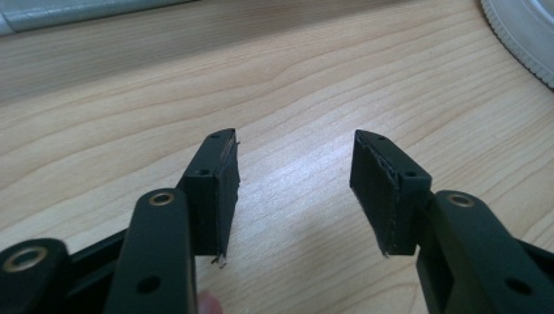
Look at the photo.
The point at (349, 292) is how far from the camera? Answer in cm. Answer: Approximately 11 centimetres
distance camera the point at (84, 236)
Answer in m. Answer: Approximately 0.11 metres
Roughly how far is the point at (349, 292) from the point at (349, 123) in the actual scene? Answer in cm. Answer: Approximately 8 centimetres
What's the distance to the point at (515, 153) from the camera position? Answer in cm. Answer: Approximately 17 centimetres
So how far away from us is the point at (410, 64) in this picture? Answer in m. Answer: Approximately 0.19 metres
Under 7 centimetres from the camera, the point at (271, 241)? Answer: Nope
